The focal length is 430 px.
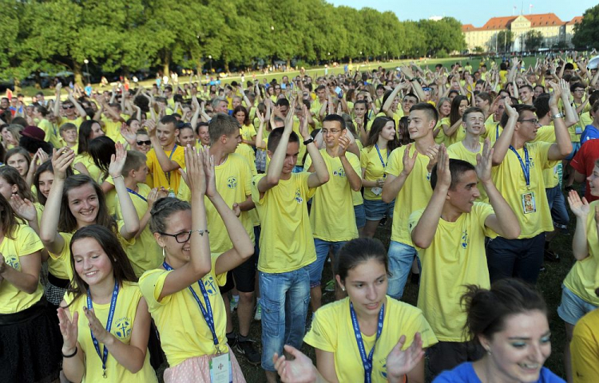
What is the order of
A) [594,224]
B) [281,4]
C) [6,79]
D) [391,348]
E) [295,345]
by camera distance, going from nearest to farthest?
[391,348]
[594,224]
[295,345]
[6,79]
[281,4]

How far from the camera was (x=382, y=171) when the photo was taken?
19.0ft

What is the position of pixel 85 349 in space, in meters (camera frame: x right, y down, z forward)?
(-1.30, 0.96, 2.62)

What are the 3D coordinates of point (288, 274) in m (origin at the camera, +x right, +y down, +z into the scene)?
(-0.10, 0.74, 3.84)

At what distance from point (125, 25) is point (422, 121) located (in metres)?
48.5

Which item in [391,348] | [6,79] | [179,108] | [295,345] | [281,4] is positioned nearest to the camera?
[391,348]

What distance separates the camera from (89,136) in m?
6.00

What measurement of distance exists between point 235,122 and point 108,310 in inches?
97.3

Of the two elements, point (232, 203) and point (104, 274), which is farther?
point (232, 203)

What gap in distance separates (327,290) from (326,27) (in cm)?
7384

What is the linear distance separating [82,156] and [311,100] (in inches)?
295

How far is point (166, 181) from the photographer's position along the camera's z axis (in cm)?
558

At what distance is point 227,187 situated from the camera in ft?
15.1

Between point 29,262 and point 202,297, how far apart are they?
1.53 meters

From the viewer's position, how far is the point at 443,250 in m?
3.13

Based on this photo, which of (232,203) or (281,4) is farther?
(281,4)

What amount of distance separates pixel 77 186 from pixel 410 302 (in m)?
3.77

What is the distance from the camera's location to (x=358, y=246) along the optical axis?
251cm

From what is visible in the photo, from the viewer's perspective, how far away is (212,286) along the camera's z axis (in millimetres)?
2771

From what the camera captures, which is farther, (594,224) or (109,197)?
(109,197)

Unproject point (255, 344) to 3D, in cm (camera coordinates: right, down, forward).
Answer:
(-46, 163, 459)

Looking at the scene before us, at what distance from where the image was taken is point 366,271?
7.82ft

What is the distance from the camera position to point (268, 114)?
8.05m
